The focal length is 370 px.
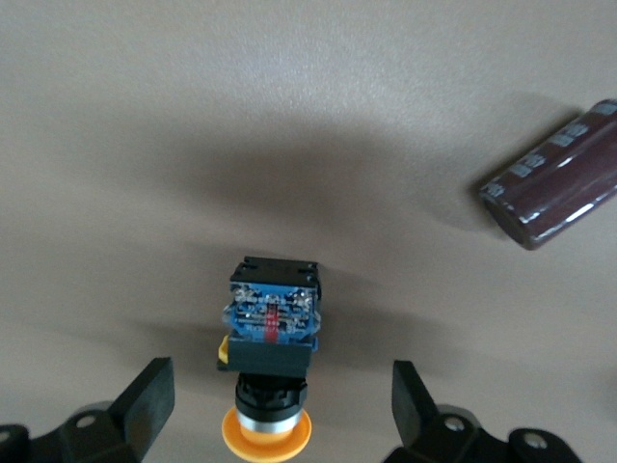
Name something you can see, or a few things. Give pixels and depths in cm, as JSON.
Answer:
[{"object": "yellow button", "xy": [271, 358], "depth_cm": 14.4}]

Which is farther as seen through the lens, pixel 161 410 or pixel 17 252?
pixel 17 252

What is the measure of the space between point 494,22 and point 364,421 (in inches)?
7.18

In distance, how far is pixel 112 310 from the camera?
17.2cm

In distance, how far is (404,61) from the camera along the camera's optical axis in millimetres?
140

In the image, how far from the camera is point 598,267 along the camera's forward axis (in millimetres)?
159

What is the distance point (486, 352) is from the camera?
172 mm

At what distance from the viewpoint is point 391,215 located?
0.156m

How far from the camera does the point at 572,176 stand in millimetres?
126

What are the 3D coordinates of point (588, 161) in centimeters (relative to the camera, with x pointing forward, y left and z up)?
(12.5, -9.4, 2.4)

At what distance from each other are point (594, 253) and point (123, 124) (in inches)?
8.00

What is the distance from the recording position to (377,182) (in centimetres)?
15.3

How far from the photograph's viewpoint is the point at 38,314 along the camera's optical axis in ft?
0.571

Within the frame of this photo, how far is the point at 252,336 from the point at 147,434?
48 millimetres

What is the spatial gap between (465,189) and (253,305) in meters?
0.097

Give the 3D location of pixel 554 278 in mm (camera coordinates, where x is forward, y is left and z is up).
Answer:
(161, -106, -20)

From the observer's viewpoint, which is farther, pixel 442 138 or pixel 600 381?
pixel 600 381

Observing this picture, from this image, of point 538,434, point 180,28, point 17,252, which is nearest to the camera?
point 538,434
